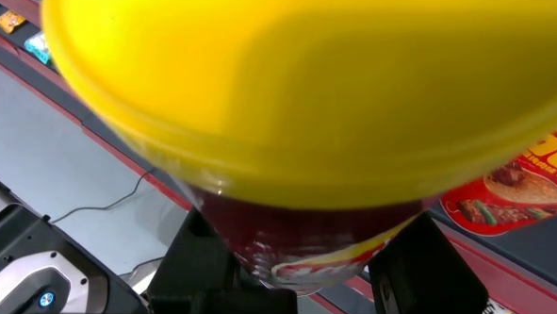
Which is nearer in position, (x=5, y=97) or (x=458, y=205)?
(x=458, y=205)

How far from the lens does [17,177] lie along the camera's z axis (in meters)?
1.350

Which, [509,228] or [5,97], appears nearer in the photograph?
[509,228]

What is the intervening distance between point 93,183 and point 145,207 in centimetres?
27.2

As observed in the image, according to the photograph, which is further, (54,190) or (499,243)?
(54,190)

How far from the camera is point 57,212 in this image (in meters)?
1.280

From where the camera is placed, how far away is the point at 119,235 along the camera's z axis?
123.2 cm

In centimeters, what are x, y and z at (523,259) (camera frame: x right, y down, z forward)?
(19.5, 8.2, 25.0)

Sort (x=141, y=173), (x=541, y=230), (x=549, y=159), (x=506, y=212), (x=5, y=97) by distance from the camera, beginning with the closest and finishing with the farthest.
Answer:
1. (x=549, y=159)
2. (x=506, y=212)
3. (x=541, y=230)
4. (x=141, y=173)
5. (x=5, y=97)

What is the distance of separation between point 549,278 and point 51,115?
5.889ft

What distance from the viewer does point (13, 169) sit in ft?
4.485

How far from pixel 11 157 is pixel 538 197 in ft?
5.979

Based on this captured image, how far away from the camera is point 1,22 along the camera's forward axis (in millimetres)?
1038

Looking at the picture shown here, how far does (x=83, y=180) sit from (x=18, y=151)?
15.03 inches

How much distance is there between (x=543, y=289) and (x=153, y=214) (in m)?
1.235

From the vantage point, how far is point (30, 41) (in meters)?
0.969

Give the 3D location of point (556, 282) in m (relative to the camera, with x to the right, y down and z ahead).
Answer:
(0.213, 0.096, 0.243)

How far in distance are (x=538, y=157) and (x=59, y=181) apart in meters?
1.597

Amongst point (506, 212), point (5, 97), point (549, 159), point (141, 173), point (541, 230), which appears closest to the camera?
point (549, 159)

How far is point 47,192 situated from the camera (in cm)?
131.7

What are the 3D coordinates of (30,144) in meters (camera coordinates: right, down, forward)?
(-1.143, -0.057, 1.409)

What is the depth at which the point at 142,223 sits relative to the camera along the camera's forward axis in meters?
1.238

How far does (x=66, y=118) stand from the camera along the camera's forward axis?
1.445m
